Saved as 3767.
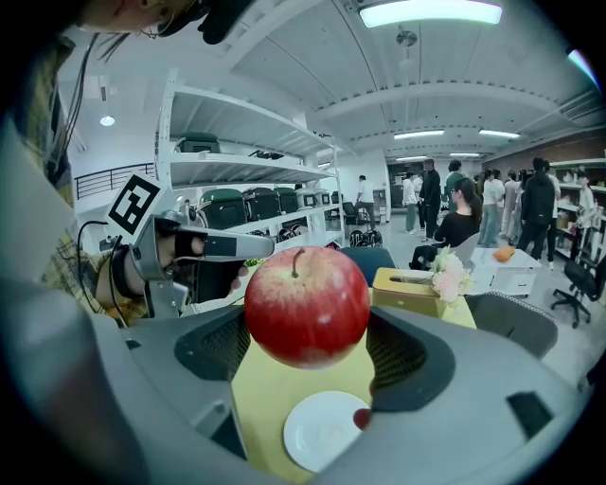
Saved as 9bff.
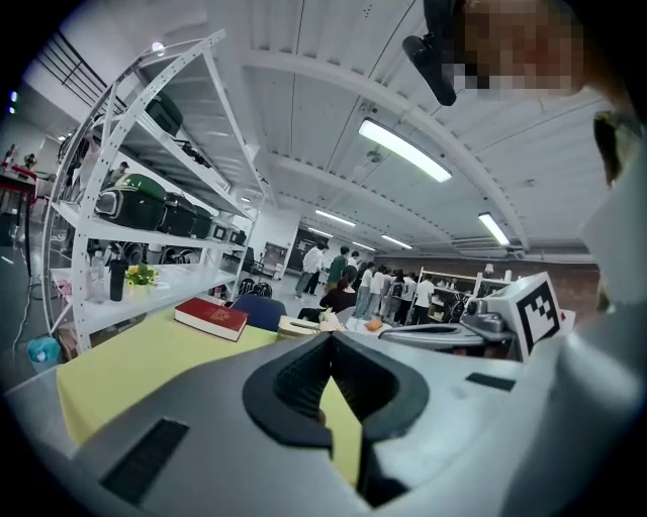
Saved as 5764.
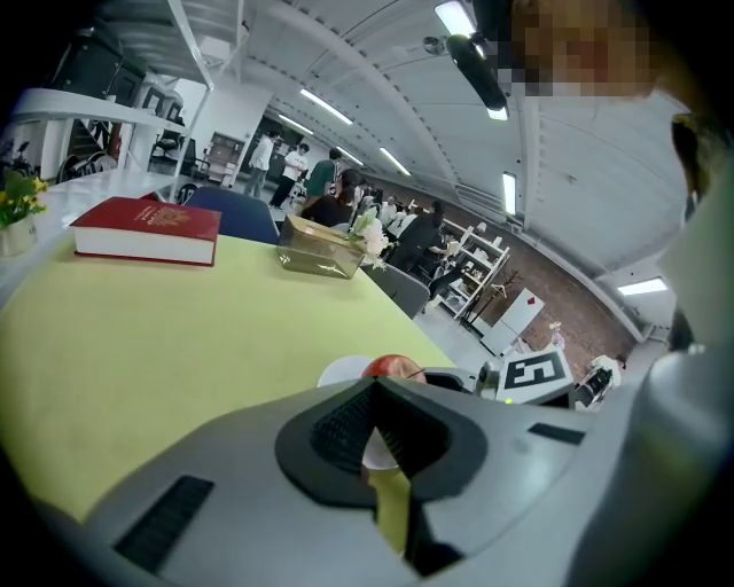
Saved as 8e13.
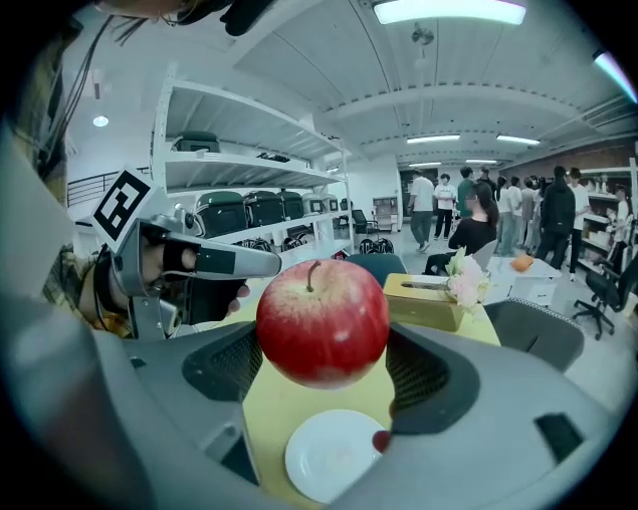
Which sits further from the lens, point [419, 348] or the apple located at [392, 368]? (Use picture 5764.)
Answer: point [419, 348]
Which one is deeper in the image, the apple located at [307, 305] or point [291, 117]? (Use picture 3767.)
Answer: point [291, 117]
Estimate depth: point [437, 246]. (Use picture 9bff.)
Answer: 412.8 cm
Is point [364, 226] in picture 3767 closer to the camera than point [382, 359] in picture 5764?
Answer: no
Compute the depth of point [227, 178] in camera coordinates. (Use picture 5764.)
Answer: 308.4 cm
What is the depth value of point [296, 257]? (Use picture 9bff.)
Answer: 543.9 cm
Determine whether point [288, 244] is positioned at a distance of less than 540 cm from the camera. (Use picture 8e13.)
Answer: yes
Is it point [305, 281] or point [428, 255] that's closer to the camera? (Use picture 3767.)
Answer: point [305, 281]
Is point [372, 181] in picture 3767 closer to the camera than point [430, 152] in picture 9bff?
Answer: no
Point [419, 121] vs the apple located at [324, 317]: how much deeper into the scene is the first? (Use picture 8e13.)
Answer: 201.3 cm
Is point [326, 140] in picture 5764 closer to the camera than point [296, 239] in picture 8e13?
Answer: no
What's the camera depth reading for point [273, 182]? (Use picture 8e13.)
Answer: 145.5 cm
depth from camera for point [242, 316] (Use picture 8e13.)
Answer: 49.8 cm
